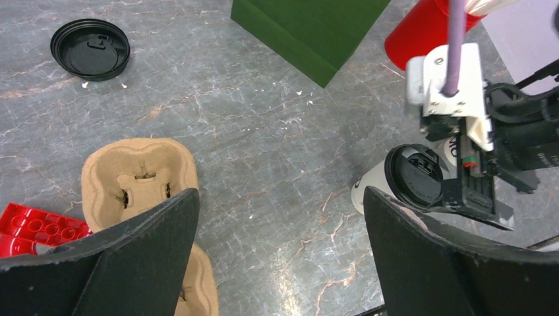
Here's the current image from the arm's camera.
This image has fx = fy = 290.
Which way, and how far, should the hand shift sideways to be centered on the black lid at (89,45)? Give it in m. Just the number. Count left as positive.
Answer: +0.27
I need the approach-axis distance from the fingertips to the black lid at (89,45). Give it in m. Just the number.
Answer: 0.29
